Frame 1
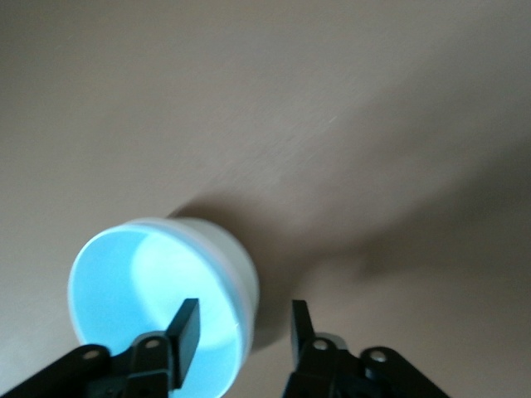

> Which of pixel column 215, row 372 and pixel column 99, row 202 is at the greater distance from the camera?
Pixel column 99, row 202
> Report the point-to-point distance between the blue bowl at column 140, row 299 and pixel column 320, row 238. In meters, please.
Around 0.138 m
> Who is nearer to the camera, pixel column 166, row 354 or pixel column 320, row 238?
Pixel column 166, row 354
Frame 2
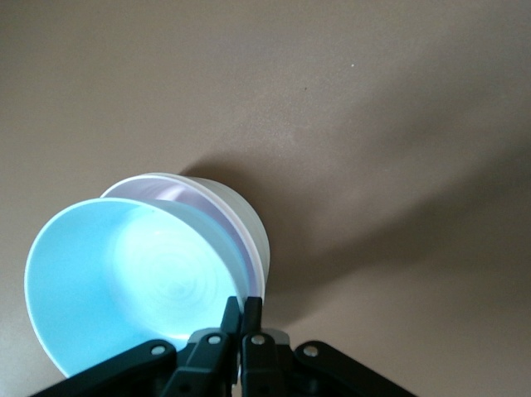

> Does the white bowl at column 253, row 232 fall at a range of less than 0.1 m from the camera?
No
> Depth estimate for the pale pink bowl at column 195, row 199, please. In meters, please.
Around 0.176 m
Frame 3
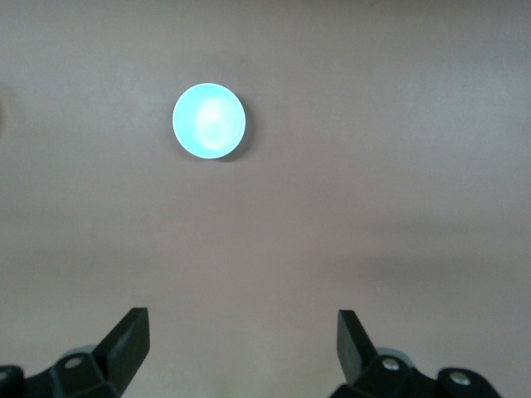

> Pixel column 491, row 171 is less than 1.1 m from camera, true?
Yes
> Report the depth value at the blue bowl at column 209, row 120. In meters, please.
Around 0.554 m
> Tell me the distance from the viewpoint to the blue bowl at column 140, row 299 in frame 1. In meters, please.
Around 0.233 m
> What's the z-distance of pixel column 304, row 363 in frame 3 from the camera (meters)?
Around 0.633 m
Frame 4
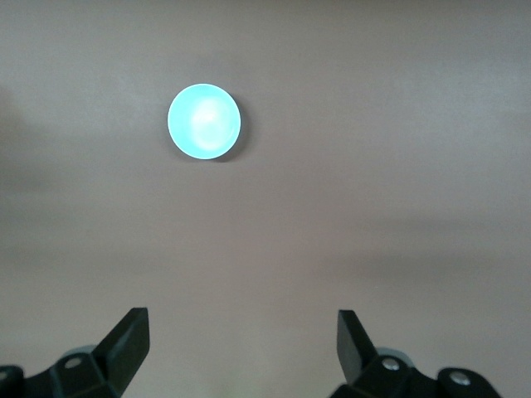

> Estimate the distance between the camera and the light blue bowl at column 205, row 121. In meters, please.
Around 0.555 m
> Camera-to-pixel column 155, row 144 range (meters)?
Around 0.573 m
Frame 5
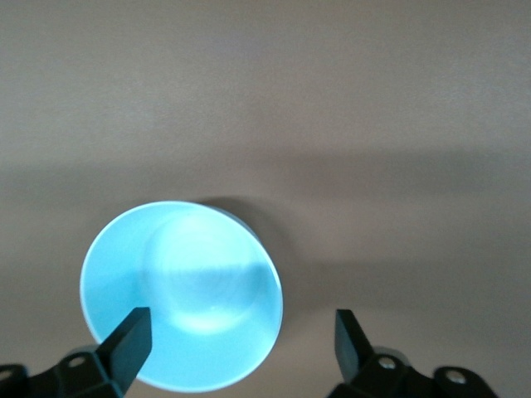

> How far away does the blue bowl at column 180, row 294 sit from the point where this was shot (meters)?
Around 0.224 m
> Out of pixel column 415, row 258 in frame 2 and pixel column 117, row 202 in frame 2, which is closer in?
Pixel column 117, row 202 in frame 2
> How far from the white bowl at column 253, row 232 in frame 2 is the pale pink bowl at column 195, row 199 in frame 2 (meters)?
Around 0.037 m
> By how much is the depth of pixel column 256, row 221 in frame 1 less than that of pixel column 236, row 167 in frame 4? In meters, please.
0.357 m
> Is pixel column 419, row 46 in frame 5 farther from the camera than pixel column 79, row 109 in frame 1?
No
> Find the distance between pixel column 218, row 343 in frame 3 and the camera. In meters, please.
Around 0.634 m
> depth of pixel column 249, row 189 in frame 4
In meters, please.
Around 0.579 m
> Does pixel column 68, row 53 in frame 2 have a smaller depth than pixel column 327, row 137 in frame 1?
No
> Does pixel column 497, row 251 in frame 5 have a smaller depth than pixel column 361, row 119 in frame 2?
No
